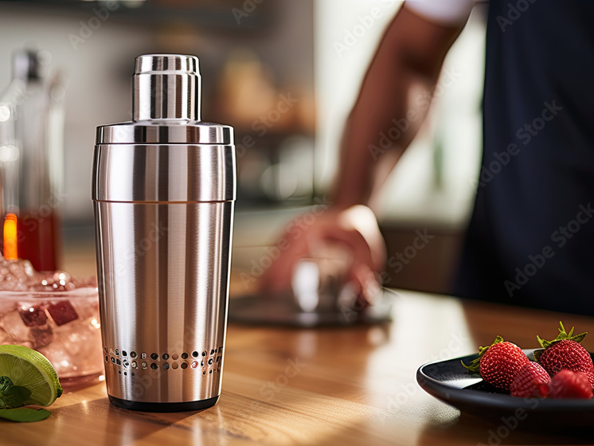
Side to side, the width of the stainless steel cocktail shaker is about 8.2 cm.
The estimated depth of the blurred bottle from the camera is 106.6 cm.
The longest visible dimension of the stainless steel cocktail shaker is 21.8 cm.
